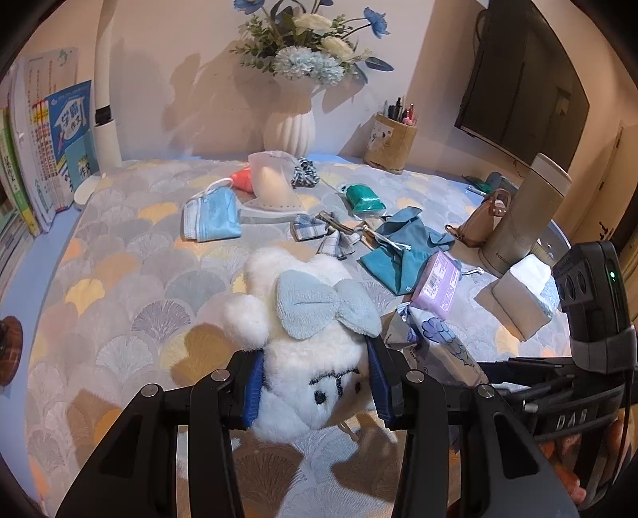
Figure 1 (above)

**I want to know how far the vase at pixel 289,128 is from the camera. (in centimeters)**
~34.7 cm

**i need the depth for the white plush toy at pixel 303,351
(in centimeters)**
~8.9 cm

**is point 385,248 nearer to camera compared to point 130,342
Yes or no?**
no

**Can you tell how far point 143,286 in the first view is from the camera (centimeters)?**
~18.7 cm

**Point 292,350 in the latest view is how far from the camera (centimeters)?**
~8.9 cm

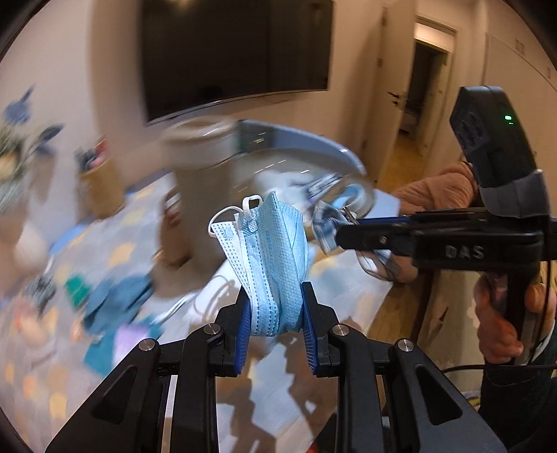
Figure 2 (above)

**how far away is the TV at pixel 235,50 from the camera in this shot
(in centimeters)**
~41.5 cm

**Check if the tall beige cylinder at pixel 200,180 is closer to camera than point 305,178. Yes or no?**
yes

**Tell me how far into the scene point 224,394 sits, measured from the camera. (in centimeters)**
~17.1 cm

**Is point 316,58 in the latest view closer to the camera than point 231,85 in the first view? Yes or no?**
no

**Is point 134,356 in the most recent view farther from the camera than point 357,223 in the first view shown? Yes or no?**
no

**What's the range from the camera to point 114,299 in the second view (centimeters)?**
~20.9 cm

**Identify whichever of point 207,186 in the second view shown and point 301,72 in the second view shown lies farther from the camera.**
point 301,72 in the second view shown

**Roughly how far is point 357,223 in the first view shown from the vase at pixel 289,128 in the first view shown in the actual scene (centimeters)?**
~19.4 cm

